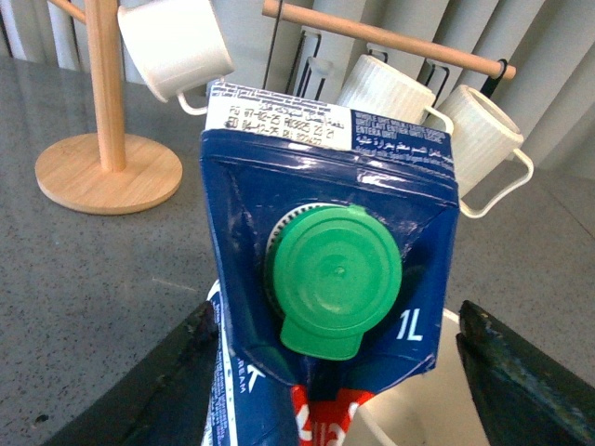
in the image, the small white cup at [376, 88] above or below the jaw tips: above
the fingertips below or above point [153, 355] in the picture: above
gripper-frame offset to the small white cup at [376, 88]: right 6 centimeters / up 2 centimeters / forward 24 centimeters
